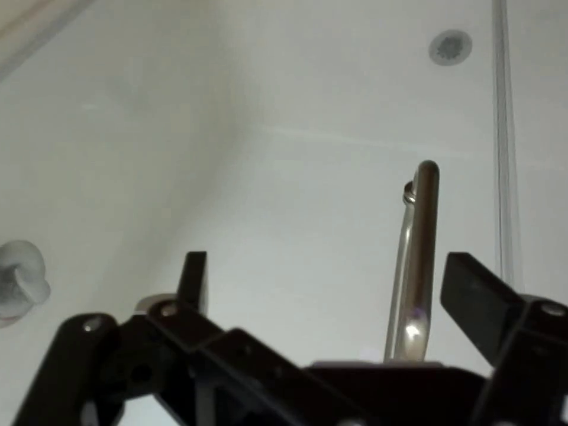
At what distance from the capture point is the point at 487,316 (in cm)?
13.8

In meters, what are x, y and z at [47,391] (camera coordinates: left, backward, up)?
(0.047, -0.082, -0.035)

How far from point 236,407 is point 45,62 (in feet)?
2.89

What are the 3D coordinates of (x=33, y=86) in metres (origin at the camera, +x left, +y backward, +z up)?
(0.464, -0.770, 0.235)

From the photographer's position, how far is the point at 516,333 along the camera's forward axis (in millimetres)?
103

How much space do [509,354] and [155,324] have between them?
0.263 feet

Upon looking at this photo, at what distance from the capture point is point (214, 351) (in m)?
0.09

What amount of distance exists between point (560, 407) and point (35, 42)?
3.010 feet

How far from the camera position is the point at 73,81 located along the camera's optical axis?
0.85m

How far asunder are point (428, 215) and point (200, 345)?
302 mm

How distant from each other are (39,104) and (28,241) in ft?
0.88

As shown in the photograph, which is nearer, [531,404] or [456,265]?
[531,404]

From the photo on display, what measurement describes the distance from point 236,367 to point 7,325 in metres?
0.93

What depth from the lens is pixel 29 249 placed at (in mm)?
824

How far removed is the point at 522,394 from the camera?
82 mm

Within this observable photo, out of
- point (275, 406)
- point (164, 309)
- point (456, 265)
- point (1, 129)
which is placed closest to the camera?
point (275, 406)

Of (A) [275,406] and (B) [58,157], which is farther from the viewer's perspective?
(B) [58,157]

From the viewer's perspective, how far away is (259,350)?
0.295 feet

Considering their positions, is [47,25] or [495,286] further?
[47,25]

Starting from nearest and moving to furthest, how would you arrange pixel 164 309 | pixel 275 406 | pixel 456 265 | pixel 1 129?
pixel 275 406
pixel 164 309
pixel 456 265
pixel 1 129

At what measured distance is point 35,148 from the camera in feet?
2.61

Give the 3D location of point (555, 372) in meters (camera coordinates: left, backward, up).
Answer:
(-0.053, -0.090, -0.031)

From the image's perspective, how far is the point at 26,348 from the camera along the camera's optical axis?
2.839ft
